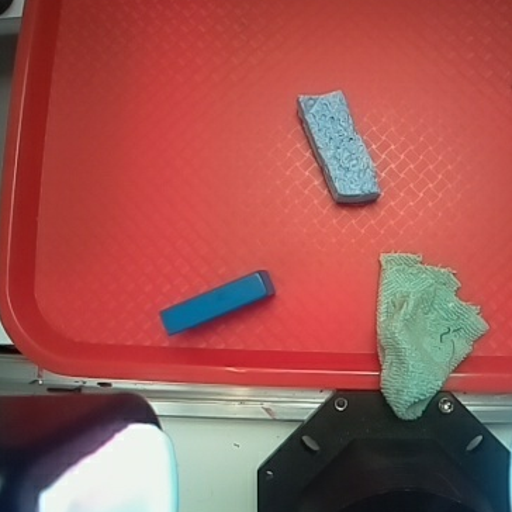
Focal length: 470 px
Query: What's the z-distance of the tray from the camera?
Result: 0.282 metres
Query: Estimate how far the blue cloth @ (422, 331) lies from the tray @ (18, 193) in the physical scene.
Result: 0.262 metres
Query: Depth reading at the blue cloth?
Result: 0.268 metres
